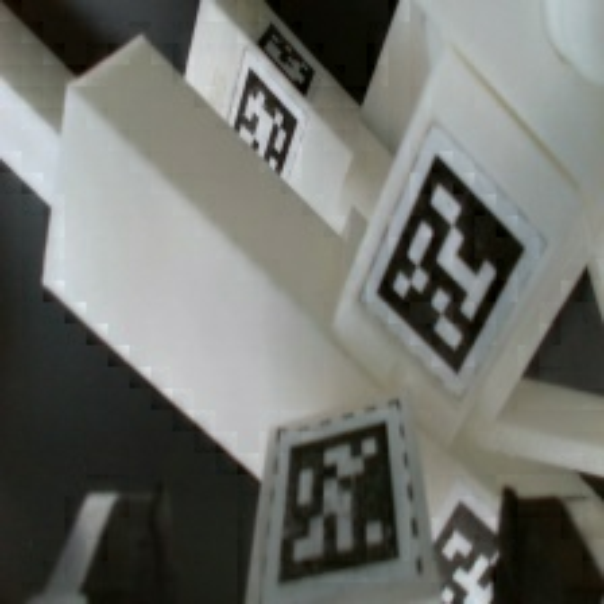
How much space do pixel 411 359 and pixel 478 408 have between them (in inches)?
0.86

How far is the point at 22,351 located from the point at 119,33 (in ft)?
0.42

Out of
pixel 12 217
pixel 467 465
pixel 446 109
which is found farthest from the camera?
pixel 12 217

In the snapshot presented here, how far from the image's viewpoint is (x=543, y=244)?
0.08m

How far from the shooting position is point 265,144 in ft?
0.52

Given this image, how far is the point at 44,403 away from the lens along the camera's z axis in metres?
0.25

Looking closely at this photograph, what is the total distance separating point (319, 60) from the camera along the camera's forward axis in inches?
6.84

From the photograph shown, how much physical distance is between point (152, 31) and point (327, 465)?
14.9 centimetres

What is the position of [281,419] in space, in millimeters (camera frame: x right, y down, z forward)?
(-6, 16, 98)

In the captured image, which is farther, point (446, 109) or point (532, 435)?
point (532, 435)

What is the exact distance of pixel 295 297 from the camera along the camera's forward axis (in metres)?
0.09

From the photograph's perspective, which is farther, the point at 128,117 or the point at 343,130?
the point at 343,130

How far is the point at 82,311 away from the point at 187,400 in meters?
0.03

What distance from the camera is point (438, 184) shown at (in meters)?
0.08

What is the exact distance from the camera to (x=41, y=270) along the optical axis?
0.23 m

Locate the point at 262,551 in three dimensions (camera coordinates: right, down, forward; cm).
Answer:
(-0.7, 2.4, 7.2)

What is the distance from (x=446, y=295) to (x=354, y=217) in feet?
0.13

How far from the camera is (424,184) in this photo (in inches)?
3.18

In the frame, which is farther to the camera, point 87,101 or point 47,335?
point 47,335

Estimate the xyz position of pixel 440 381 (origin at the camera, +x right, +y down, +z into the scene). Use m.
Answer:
(0.029, 0.010, 0.092)

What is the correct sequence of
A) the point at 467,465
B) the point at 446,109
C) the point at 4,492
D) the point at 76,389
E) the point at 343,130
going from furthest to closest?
the point at 4,492
the point at 76,389
the point at 343,130
the point at 467,465
the point at 446,109

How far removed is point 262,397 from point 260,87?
3.08 inches

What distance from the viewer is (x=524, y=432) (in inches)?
4.01
